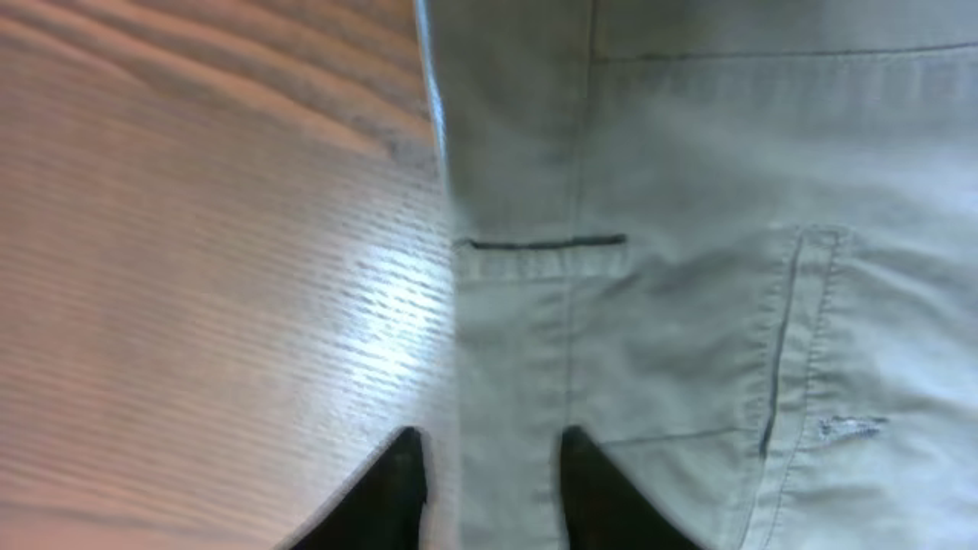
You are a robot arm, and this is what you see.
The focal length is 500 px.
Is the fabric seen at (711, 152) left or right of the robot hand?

right

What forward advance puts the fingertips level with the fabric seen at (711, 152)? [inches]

3.3 in

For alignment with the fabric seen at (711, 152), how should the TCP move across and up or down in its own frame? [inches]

2.7 in to the right, 1.5 in up

